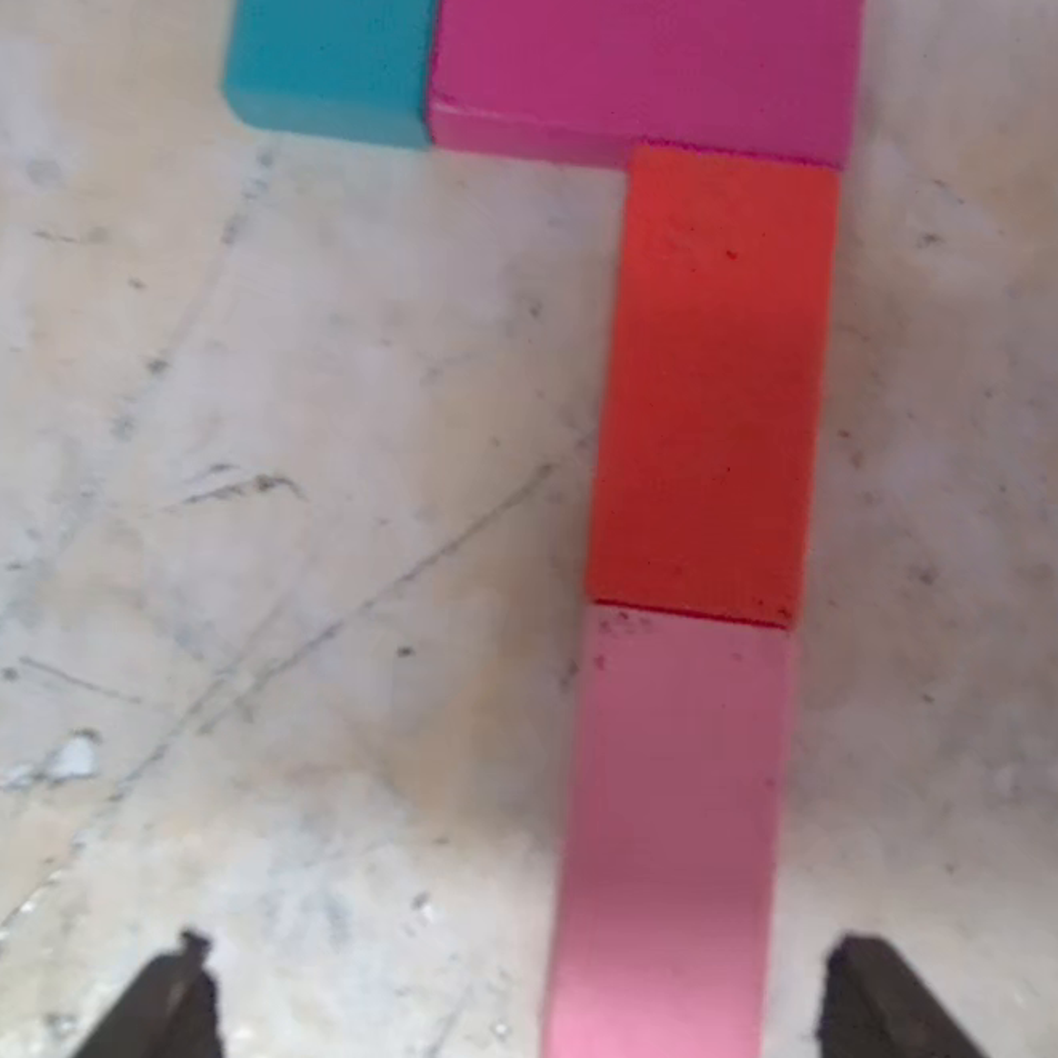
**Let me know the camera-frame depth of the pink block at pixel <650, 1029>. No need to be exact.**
14 centimetres

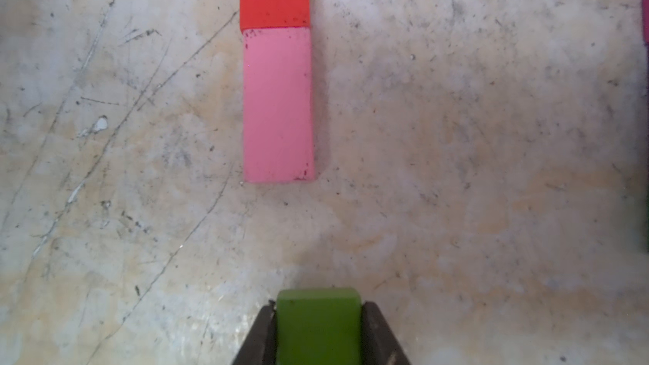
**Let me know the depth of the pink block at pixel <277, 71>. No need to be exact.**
11 centimetres

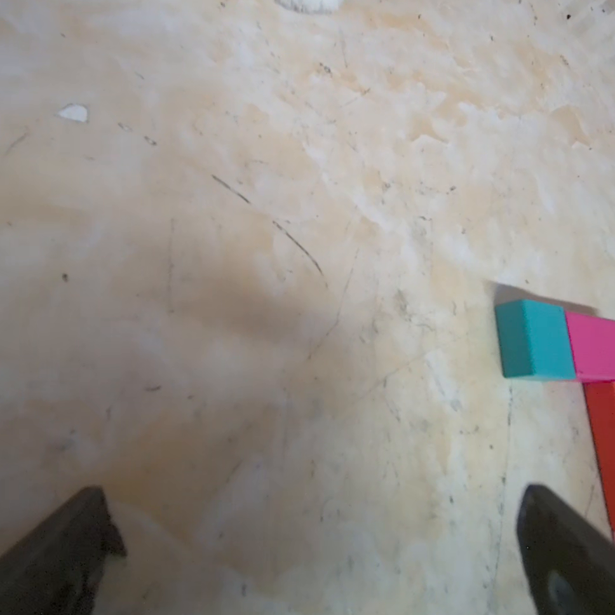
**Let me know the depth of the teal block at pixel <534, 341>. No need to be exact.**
18 centimetres

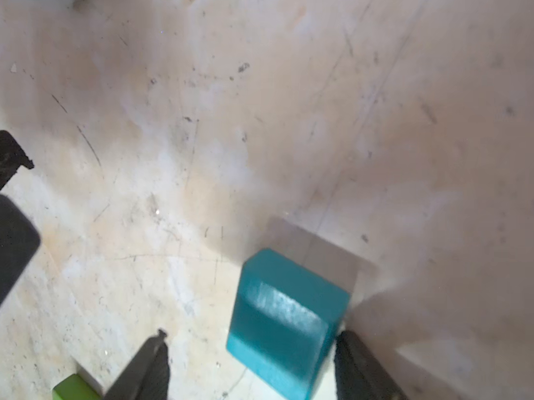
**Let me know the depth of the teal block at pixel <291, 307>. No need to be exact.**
9 centimetres

